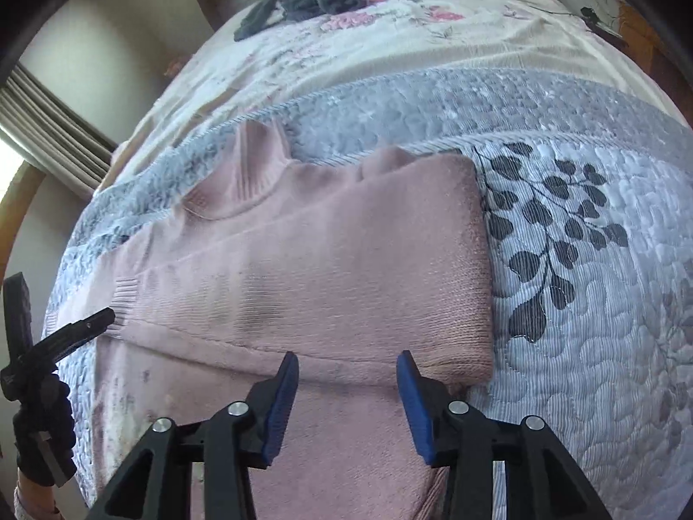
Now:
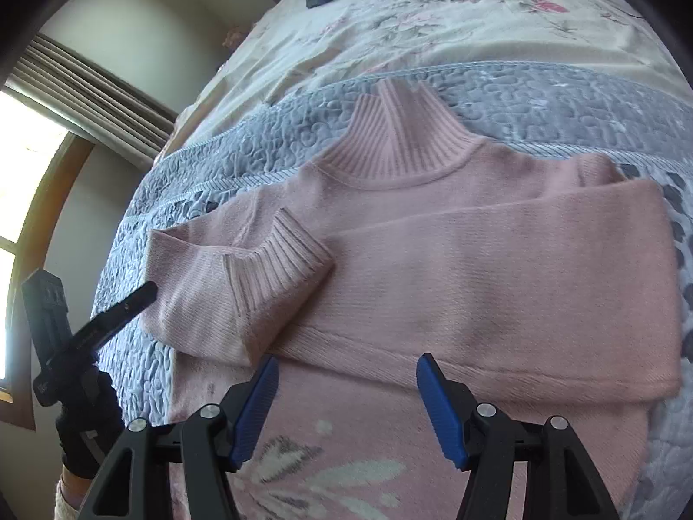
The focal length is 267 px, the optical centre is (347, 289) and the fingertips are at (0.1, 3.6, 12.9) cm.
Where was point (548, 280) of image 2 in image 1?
[310, 273]
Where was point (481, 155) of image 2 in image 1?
[287, 176]
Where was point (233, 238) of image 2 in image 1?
[134, 265]
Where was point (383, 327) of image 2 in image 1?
[200, 322]
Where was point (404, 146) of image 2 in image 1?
[240, 180]
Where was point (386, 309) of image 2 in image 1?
[203, 309]
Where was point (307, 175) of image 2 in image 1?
[177, 212]
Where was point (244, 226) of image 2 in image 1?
[140, 255]
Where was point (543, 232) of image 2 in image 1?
[312, 232]
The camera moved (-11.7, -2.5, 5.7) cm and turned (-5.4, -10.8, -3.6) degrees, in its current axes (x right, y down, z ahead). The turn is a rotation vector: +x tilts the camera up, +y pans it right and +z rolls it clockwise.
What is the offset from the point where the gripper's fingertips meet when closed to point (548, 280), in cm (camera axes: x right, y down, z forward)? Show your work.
In image 1: (310, 273)
Lens distortion: too large to triangulate
Estimated depth ≈ 13.3 cm
Right of the camera ≈ 12.6 cm
Down from the camera ≈ -0.5 cm
Offset = (right, down, depth) - fingertips = (12.6, -0.5, 13.3) - (0.1, 3.6, 12.9) = (12.5, -4.1, 0.4) cm
If I closed now, would that point be between the fingertips? no
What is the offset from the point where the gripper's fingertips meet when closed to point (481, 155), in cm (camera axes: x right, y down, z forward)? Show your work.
In image 1: (287, 176)
Lens distortion: too large to triangulate
Estimated depth ≈ 18.0 cm
Right of the camera ≈ 11.0 cm
Down from the camera ≈ -11.1 cm
Offset = (right, down, depth) - fingertips = (11.0, -11.1, 18.0) - (0.1, 3.6, 12.9) = (10.9, -14.7, 5.1) cm
If I closed now, would that point be between the fingertips? no
